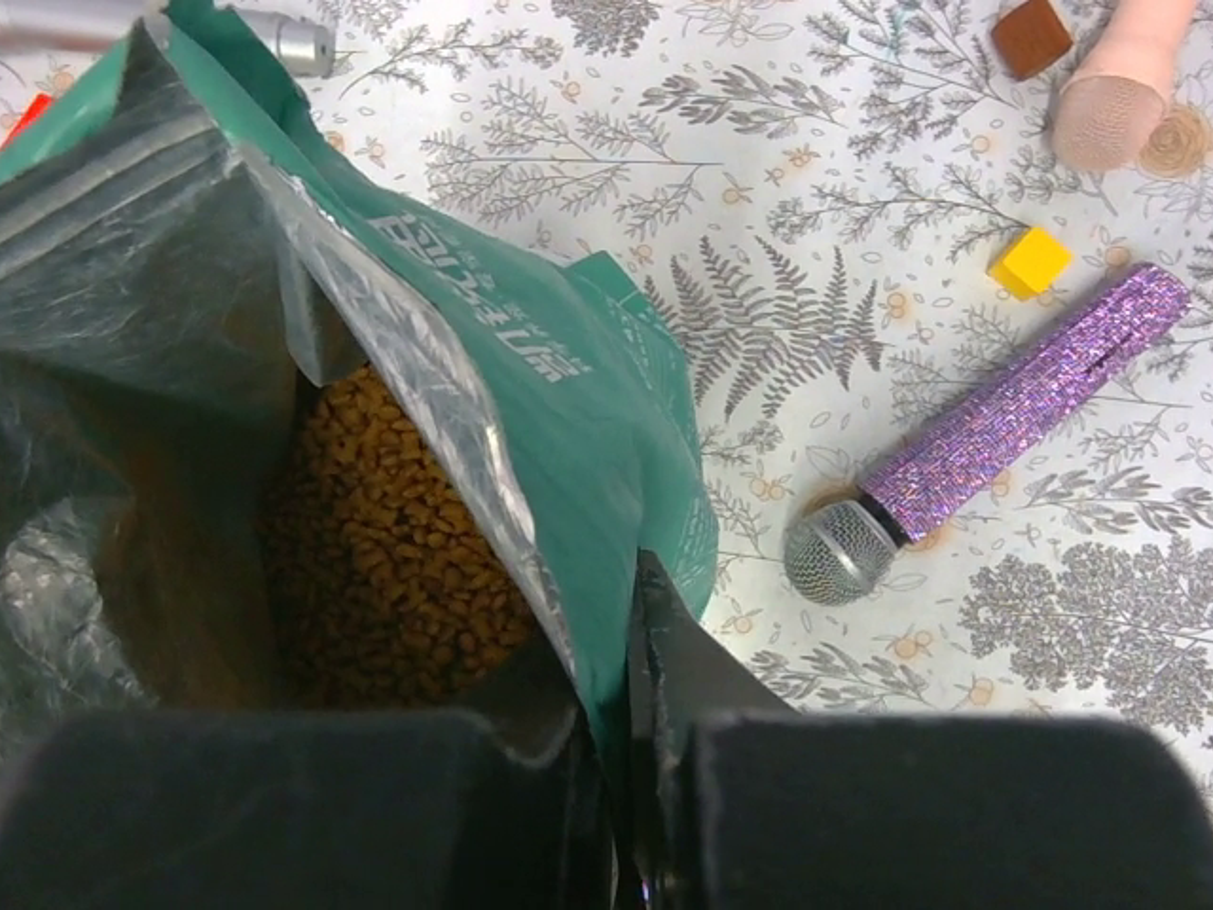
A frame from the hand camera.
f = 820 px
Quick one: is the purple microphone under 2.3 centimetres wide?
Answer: no
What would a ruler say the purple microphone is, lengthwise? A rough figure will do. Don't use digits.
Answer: twenty-four centimetres
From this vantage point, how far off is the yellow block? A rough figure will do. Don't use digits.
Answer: forty-one centimetres
